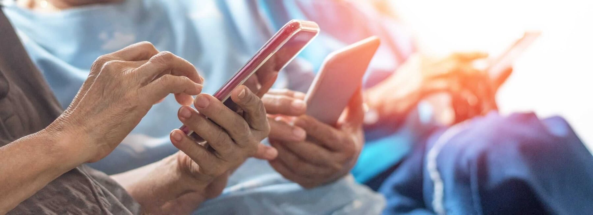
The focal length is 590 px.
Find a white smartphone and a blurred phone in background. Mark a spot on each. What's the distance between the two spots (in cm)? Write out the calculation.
White smartphone: pixel (339, 80), depth: about 62.5 cm
Blurred phone in background: pixel (510, 57), depth: about 69.8 cm
Offset across the image: about 21.0 cm
Depth offset = 69.8 - 62.5 = 7.3 cm
Straight-line distance = sqrt(offset across the image^2 + depth offset^2) = sqrt(21.0^2 + 7.3^2) = 22.2 cm
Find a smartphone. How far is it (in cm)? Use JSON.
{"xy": [267, 62], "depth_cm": 53.0}
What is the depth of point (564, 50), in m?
0.653
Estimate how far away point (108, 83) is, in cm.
45.8
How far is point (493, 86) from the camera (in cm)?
70.9
